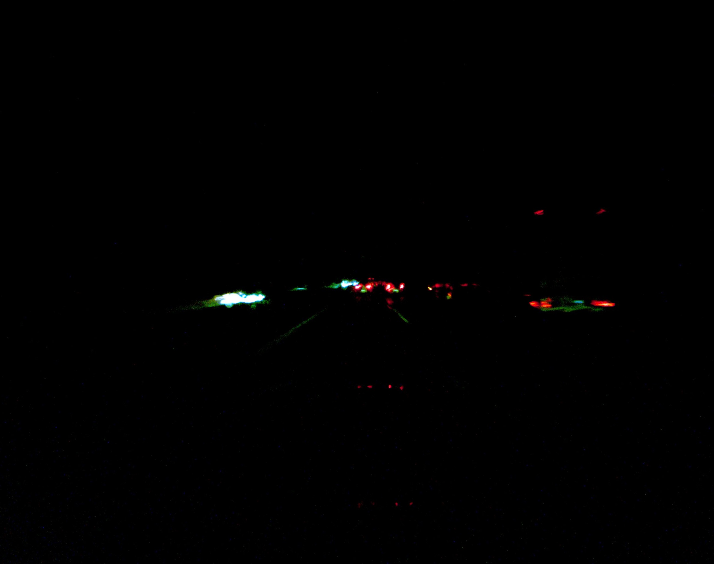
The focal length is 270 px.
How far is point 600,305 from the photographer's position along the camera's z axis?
8734 millimetres

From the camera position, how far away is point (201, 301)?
875cm

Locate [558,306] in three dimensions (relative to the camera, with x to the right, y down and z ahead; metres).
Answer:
(6.41, 0.83, 8.71)

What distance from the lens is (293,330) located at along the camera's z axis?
8.69 meters

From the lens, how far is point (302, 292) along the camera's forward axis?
18.0 meters

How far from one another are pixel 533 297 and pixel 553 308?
0.89m

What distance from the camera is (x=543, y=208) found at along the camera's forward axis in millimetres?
9248

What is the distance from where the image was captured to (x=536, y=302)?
949 centimetres

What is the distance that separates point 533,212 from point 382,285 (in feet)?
147

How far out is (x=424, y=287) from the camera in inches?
2144

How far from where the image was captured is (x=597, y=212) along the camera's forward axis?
8.76m

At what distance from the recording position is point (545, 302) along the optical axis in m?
9.71

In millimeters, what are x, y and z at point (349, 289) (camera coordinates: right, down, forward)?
(-1404, 960, 29844)

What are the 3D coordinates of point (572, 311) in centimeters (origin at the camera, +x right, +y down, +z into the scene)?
(683, 99, 867)
